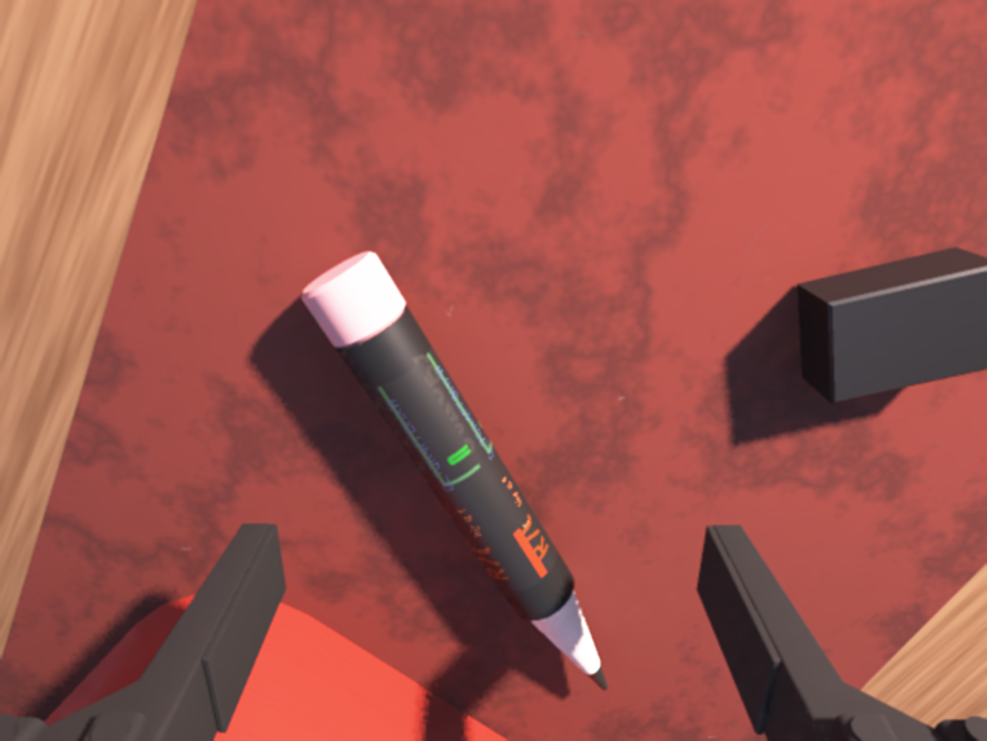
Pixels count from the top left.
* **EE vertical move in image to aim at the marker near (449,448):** Up.
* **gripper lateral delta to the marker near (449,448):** 0.9 centimeters to the left.
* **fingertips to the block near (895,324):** 9.6 centimeters.
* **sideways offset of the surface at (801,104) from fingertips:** 6.2 centimeters to the right.
